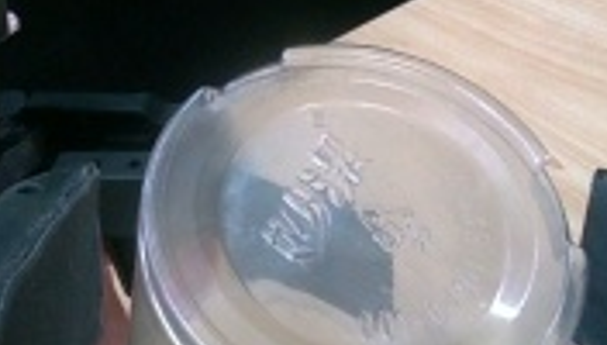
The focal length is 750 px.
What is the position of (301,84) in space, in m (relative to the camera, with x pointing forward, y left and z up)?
(0.099, 0.000, 0.012)

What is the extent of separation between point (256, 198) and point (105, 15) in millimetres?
1045

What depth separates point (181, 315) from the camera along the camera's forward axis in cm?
8.3

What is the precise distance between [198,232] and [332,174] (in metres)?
0.018

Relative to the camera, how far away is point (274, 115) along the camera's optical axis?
0.097 m

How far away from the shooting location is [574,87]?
46.0 cm

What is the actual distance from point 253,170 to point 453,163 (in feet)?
0.081

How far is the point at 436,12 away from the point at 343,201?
19.98 inches

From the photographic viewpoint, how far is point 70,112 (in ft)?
0.622

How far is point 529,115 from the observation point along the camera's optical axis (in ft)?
1.470

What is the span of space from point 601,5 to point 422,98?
18.59 inches

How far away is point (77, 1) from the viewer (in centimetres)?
104.0

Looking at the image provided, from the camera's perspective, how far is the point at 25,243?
0.077m

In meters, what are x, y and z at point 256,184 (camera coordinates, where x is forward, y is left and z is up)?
(0.092, 0.006, -0.002)

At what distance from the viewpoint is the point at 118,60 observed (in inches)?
43.82

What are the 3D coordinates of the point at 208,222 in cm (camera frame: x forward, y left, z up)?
(8.9, 1.1, -0.6)

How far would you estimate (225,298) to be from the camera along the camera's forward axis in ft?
0.274
